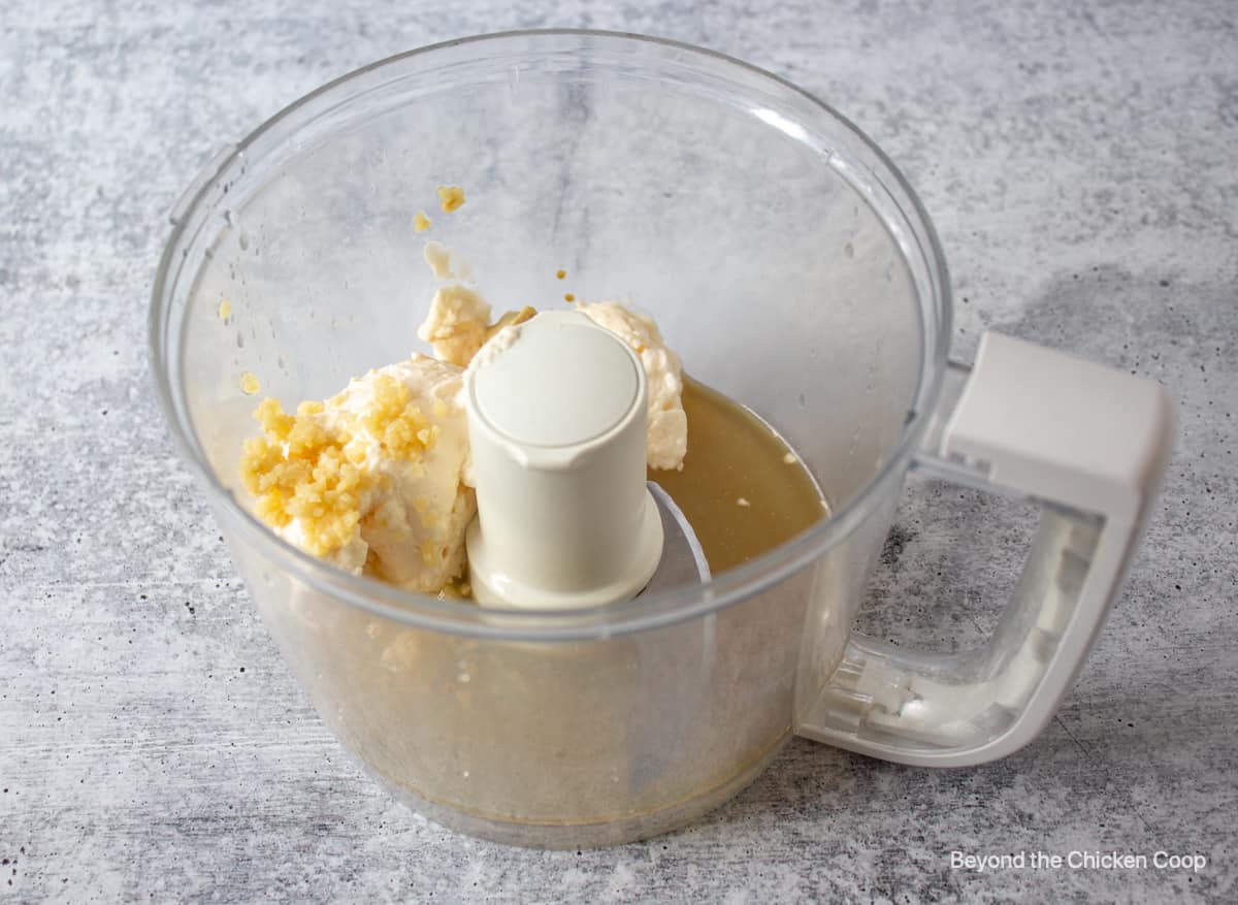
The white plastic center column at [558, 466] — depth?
20.3 in
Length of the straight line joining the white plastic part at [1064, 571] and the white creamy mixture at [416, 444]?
6.5 in
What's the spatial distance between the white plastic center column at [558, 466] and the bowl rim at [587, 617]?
1.9 in
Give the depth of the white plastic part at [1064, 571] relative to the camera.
19.7 in
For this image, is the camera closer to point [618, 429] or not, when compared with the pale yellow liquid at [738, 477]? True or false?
True
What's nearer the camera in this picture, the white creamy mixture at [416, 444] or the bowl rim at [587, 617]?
The bowl rim
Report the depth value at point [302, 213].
23.6 in
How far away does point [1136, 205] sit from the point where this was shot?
28.0 in
